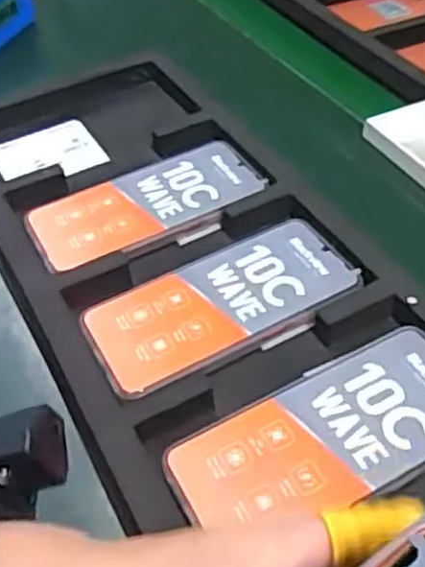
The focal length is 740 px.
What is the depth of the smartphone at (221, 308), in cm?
47.2
